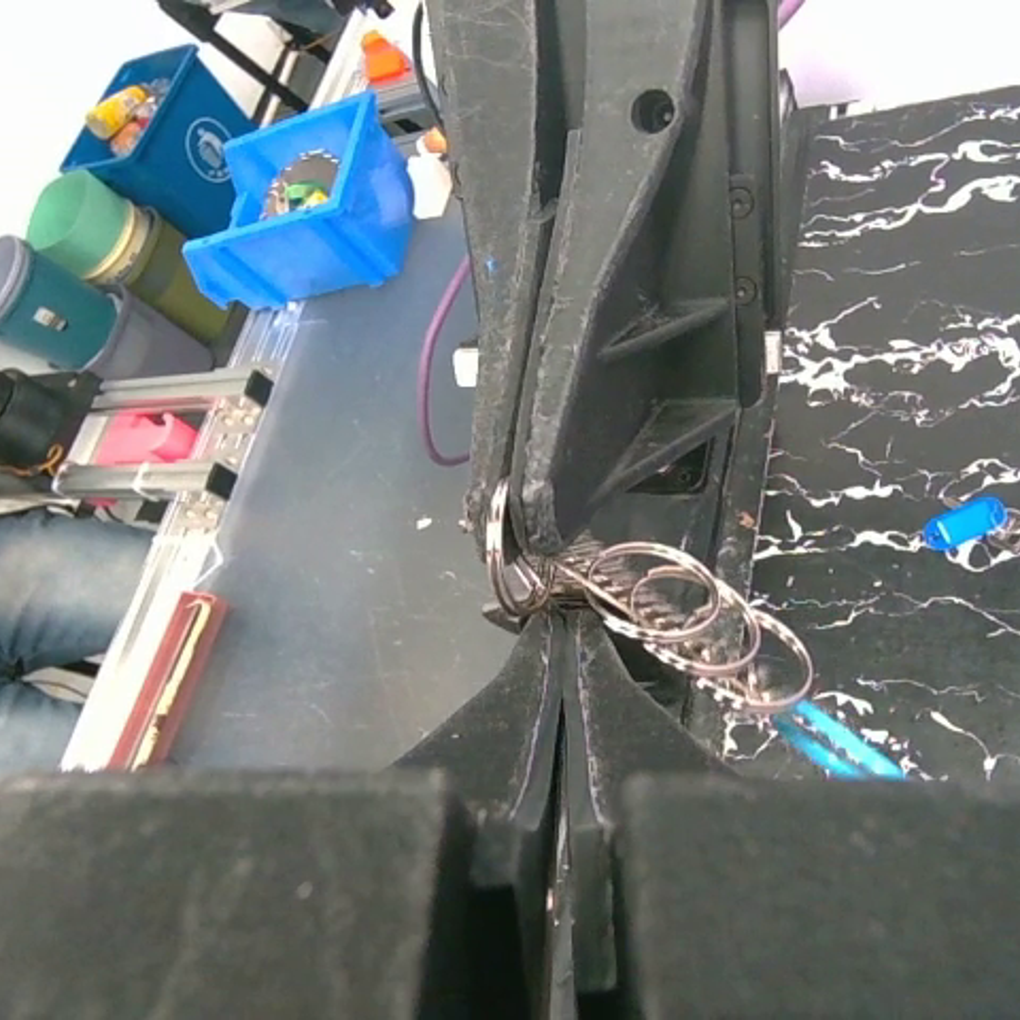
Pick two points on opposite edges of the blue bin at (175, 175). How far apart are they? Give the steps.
Real span ≈ 39.4 cm
Opposite edges: (139, 203), (207, 71)
Span in pixels = √((207 − 139)² + (203 − 71)²) = 148 px
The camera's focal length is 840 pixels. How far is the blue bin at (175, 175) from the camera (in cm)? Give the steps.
Distance = focal length × real span / span in pixels = 840 × 39.4 / 148 = 223.6 cm
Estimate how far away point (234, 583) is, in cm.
77.2
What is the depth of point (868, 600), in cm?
51.6
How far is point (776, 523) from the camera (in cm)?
56.4
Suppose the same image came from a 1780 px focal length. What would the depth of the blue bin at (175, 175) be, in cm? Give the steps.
Distance = focal length × real span / span in pixels = 1780 × 39.4 / 148 = 473.9 cm
